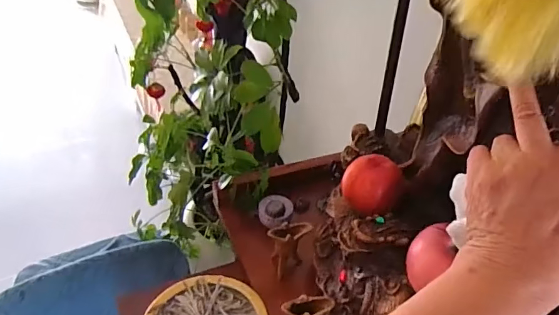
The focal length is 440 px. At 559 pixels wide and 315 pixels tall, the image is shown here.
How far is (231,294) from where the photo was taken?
54.4 cm

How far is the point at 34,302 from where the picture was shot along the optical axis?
754 millimetres

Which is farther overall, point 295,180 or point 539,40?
point 295,180

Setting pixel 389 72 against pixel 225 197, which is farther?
pixel 225 197

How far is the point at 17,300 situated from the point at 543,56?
2.655ft

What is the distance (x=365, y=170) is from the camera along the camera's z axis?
516 mm

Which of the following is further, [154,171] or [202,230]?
[202,230]

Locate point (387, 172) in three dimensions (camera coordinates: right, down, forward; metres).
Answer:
(0.128, 0.018, 0.518)

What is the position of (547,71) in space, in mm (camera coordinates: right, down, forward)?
(183, -59, 298)

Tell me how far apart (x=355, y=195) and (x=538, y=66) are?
259 millimetres

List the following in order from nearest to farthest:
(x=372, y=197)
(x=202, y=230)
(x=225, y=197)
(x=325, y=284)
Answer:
(x=372, y=197), (x=325, y=284), (x=225, y=197), (x=202, y=230)

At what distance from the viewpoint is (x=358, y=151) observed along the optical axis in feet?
2.01

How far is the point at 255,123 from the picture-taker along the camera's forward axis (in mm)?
704

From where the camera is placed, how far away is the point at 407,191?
53.8cm

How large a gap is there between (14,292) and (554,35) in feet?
2.64

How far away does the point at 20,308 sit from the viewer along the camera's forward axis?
75.0cm

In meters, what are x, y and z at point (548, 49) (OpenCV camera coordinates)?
(0.178, -0.072, 0.289)

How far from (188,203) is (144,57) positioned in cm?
47.7

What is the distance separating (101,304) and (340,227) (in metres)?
0.54

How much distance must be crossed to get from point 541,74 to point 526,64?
0.01 meters

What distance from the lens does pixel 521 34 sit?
0.951ft

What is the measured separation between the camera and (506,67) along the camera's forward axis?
0.31 meters

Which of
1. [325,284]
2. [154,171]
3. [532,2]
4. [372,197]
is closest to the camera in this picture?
[532,2]
